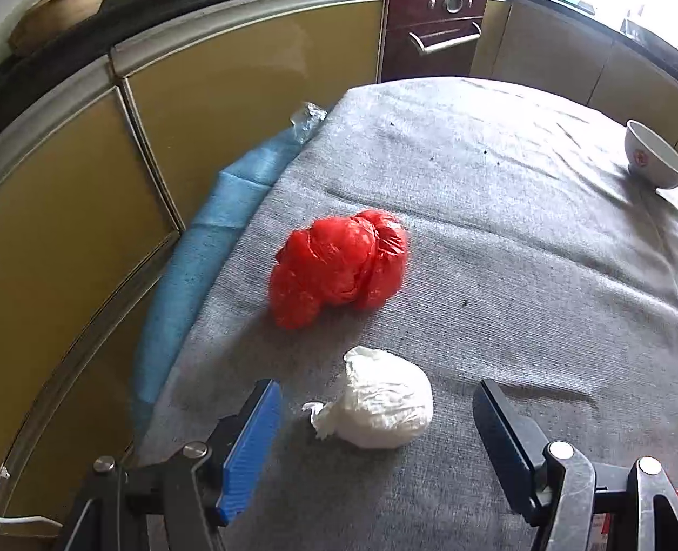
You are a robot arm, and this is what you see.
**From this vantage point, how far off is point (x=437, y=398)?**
Approximately 157 millimetres.

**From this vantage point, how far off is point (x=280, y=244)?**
Approximately 210 millimetres.

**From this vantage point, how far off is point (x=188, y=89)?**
Approximately 264 millimetres.

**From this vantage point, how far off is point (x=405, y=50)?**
Approximately 519 millimetres.

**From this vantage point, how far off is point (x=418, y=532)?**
Approximately 118 millimetres.

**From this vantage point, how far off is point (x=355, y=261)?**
Approximately 160 millimetres.

